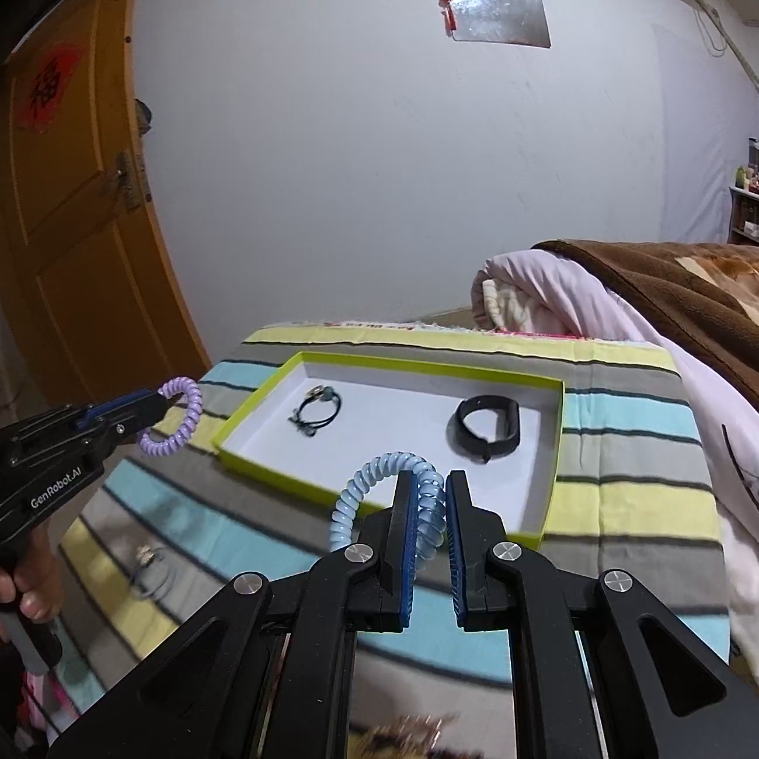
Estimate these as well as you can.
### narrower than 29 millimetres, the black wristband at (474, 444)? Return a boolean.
false

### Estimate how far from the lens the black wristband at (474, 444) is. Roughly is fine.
27 centimetres

